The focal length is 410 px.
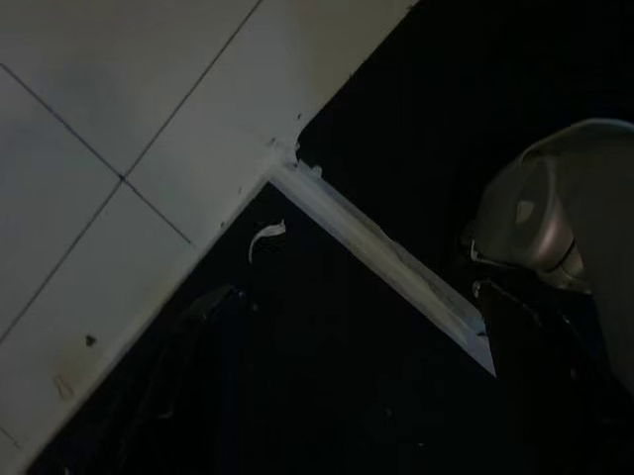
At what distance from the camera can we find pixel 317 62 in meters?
0.622

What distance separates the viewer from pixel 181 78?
2.186 ft

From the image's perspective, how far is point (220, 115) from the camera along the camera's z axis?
2.156 feet

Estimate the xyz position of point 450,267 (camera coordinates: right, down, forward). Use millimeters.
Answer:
(199, 48, 620)

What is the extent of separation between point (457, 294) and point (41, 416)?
0.799m

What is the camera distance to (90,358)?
0.738 metres

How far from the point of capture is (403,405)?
653mm

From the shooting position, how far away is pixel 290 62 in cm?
63.1

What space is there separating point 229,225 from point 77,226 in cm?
29.1

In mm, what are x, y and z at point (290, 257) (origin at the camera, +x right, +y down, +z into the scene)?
(-49, 35, 656)

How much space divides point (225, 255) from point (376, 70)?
14.91 inches

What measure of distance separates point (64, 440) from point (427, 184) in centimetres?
81.2

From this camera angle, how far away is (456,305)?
2.055 feet

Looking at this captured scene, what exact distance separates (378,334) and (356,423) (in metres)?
0.158

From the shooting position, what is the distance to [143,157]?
69.0cm

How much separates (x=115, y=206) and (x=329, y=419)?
52.1 centimetres

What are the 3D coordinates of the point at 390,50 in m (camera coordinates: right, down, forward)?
(0.104, -0.276, 0.599)

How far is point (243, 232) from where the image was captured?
66.5 centimetres
